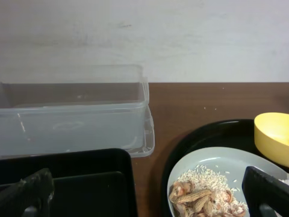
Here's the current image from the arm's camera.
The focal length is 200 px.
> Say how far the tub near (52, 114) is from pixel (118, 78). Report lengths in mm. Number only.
210
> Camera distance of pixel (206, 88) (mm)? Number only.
590
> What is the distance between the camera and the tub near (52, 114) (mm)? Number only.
290
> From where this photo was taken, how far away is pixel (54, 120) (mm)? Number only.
297
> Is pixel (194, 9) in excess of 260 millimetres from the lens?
Yep
